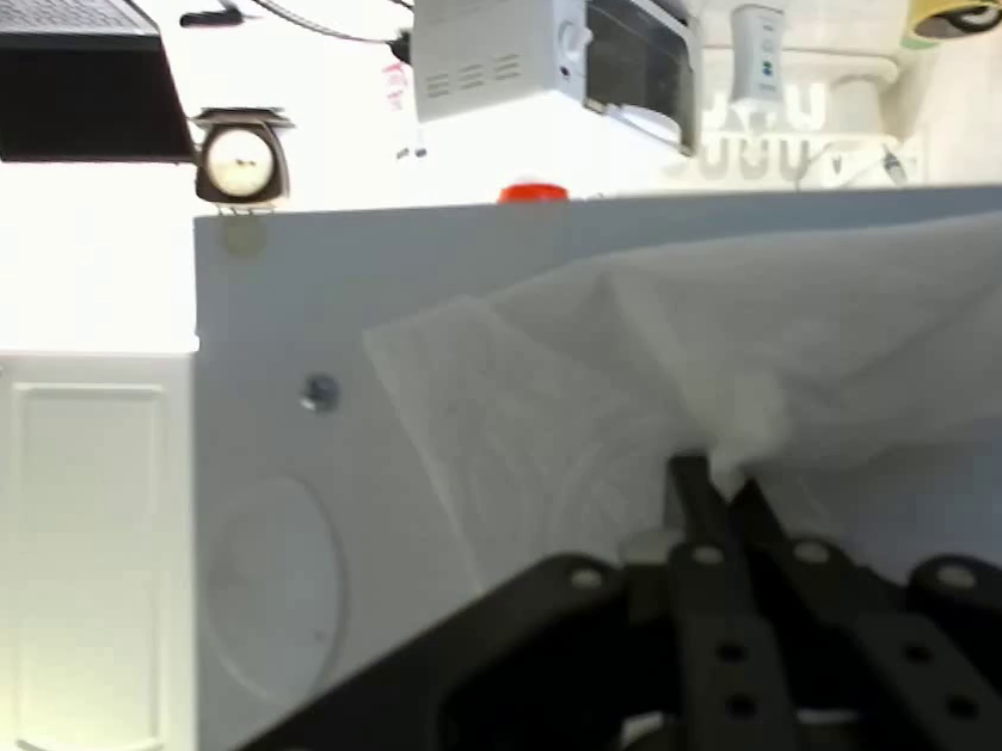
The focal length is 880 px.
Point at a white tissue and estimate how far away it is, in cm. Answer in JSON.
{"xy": [794, 350], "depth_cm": 16.5}
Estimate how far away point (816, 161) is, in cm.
170.3
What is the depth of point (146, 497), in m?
1.538
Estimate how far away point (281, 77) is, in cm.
160.8
